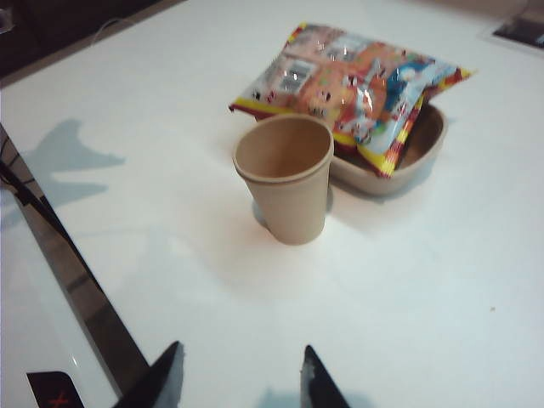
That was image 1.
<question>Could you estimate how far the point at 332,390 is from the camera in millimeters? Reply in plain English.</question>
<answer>The depth is 82 mm.</answer>
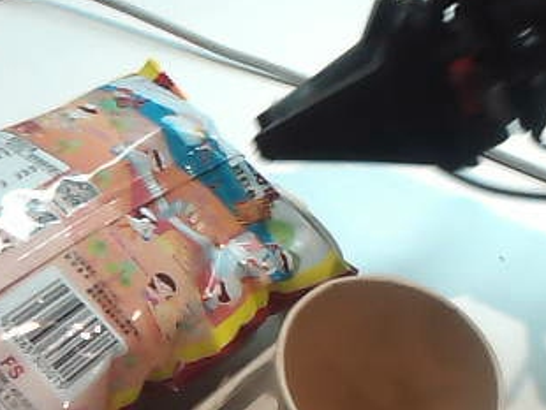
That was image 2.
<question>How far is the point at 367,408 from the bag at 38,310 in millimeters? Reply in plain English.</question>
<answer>It comes to 132 mm.</answer>
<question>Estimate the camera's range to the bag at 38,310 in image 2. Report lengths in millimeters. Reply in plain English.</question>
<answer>About 257 mm.</answer>
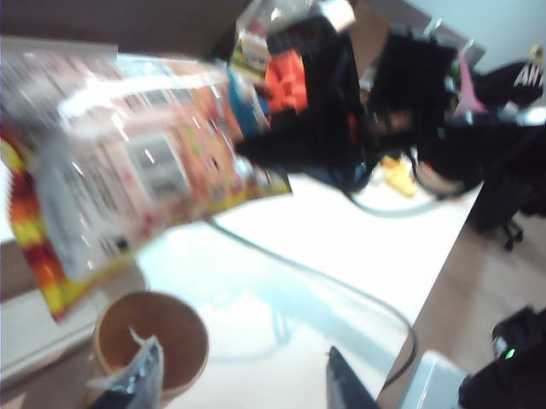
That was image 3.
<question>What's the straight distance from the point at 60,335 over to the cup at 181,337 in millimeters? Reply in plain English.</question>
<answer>Estimated: 115 mm.</answer>
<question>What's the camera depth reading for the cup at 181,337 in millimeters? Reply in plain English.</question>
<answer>291 mm.</answer>
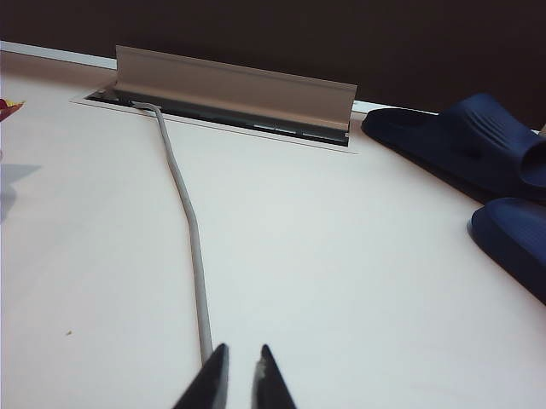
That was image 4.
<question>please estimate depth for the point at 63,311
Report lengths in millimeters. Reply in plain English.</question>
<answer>Its depth is about 255 mm.</answer>
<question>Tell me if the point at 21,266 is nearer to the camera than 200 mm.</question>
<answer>No</answer>
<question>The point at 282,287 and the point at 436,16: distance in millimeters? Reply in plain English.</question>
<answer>Roughly 448 mm in a straight line.</answer>
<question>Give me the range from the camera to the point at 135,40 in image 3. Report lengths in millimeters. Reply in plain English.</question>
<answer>About 731 mm from the camera.</answer>
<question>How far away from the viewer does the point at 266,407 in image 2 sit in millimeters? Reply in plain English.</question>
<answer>350 mm.</answer>
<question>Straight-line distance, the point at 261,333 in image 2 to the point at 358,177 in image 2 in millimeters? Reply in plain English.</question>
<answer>That's roughly 143 mm.</answer>
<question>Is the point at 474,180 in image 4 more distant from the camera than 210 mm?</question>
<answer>Yes</answer>
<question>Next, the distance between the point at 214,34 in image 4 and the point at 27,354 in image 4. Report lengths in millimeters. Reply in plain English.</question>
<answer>503 mm</answer>
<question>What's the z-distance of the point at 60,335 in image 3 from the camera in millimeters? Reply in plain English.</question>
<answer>Approximately 325 mm.</answer>
